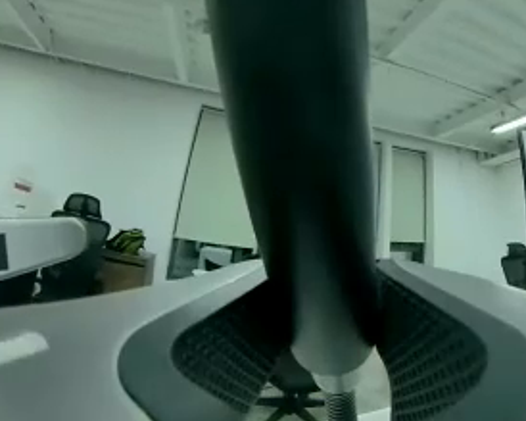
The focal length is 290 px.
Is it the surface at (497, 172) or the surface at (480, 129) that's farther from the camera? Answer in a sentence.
As for the surface at (497, 172) and the surface at (480, 129), the farther away is the surface at (497, 172).
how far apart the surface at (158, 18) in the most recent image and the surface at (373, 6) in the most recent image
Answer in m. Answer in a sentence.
The actual distance between the surface at (158, 18) in the most recent image and the surface at (373, 6) in the most recent image is close to 1.97 meters.
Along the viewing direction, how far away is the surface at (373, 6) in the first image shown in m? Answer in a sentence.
The surface at (373, 6) in the first image shown appears at a camera distance of 1.69 meters.
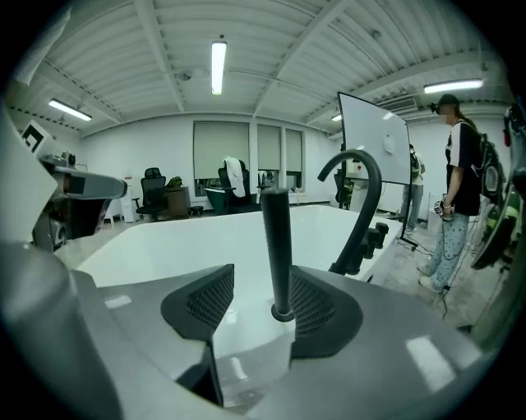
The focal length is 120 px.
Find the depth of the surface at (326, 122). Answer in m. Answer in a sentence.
The camera is separated from the surface at (326, 122) by 3.14 meters.
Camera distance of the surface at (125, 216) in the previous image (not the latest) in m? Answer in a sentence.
The distance between the lens and the surface at (125, 216) in the previous image (not the latest) is 3.32 meters.
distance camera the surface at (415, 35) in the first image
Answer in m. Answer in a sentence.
The camera depth at the surface at (415, 35) in the first image is 1.67 meters.
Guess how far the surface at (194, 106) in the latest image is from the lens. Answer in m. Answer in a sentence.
The distance from the camera to the surface at (194, 106) in the latest image is 2.36 meters.
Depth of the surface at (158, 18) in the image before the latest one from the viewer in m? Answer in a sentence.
Relative to the camera, the surface at (158, 18) in the image before the latest one sits at a depth of 2.35 meters.
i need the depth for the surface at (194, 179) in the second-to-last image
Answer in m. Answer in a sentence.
The distance from the camera to the surface at (194, 179) in the second-to-last image is 3.47 meters.
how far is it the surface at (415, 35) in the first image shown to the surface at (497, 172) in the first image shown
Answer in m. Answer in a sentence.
Taking depth into account, the surface at (415, 35) in the first image shown and the surface at (497, 172) in the first image shown are 3.42 meters apart.
